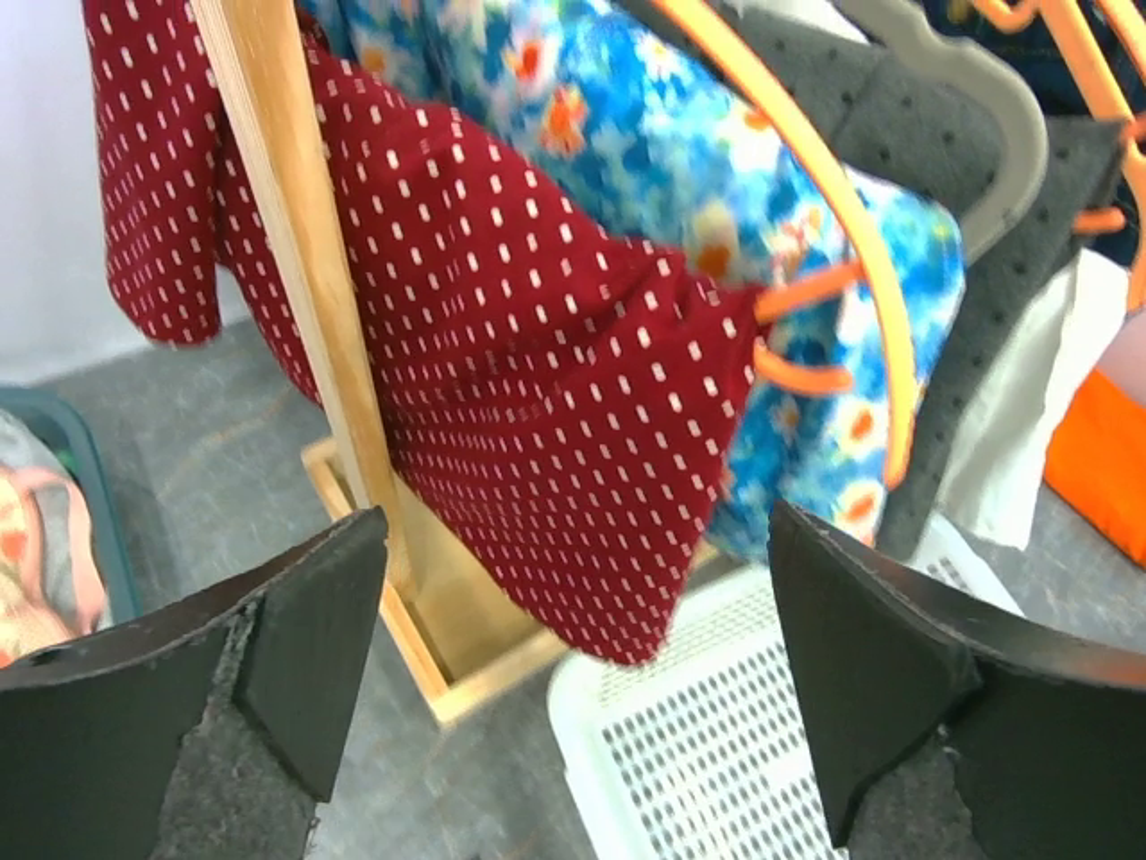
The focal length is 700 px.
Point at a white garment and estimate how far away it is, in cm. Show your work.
Location: (992, 479)
Edge pixels: (973, 532), (1091, 254)
Apparent size = sqrt((1091 - 973)^2 + (532 - 254)^2) = 302 px
Physical size ≈ 15.5 cm
Depth = focal length * physical size / apparent size = 700 * 15.5 / 302 = 35.9 cm
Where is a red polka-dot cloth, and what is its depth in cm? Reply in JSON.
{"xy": [563, 377], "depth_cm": 25.4}
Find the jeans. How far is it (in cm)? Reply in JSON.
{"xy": [1028, 49], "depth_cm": 33.9}
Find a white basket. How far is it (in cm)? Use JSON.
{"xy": [683, 748], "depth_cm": 53.1}
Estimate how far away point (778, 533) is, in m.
0.140
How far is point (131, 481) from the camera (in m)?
0.576
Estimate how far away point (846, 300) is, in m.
0.236
